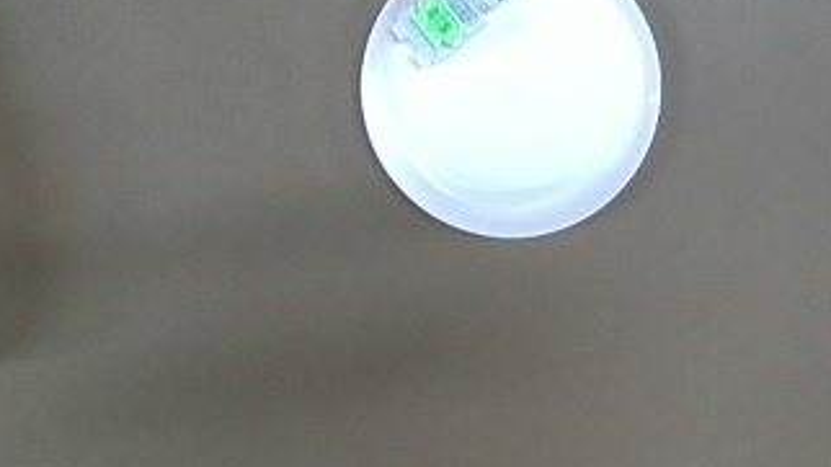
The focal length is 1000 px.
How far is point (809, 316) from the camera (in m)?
0.649
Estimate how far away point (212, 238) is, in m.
0.650
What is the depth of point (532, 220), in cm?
63.3
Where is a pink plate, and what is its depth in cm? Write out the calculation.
Position in the image: (538, 125)
Edge pixels: (360, 87), (661, 87)
Size in the image = 661 − 360 = 301 px
Real size ≈ 18.7 cm
Distance from the camera = focal length × real size / size in the image = 1000 × 18.7 / 301 = 62.1 cm
